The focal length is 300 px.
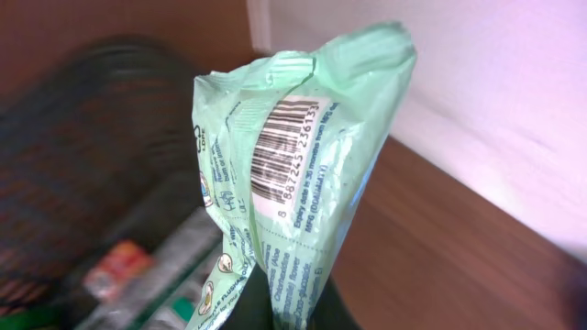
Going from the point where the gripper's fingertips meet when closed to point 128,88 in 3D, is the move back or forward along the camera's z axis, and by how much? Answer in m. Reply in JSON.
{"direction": "forward", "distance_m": 0.229}

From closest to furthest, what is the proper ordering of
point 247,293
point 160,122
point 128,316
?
point 247,293, point 160,122, point 128,316

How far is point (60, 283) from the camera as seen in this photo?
418 mm

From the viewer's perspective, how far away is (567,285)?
0.510 m

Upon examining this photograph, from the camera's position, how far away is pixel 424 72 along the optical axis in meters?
0.473

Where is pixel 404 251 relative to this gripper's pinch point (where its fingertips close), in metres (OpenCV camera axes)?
(0.191, 0.116, 0.421)

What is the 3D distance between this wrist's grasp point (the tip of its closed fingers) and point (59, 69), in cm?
30.2

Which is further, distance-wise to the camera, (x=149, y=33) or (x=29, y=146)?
(x=149, y=33)

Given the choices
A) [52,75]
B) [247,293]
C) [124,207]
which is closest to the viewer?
[247,293]

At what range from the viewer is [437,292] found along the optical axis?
1.610 ft

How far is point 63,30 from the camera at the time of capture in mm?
346

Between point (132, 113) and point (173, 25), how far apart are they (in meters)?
0.192

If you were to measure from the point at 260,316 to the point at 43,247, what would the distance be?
432 millimetres

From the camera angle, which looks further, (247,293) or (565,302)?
(565,302)

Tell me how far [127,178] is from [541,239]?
0.711 m

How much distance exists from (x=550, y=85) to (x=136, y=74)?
1.616 ft

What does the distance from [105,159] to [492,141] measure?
1.854ft

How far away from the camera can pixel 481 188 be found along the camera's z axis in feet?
1.839

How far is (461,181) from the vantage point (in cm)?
58.1

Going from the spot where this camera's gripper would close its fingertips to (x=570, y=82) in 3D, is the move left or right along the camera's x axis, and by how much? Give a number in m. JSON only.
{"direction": "right", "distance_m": 0.332}

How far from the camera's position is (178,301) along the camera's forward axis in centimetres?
42.0

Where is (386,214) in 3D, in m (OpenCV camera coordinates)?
(0.168, 0.090, 0.544)

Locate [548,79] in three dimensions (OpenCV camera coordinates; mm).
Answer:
(315, -107, 366)

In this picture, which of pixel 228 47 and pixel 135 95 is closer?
pixel 135 95

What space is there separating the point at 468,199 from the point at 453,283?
0.541ft

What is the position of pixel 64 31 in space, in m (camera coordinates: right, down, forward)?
(-0.271, -0.158, 0.347)

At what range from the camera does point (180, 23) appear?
1.543 feet
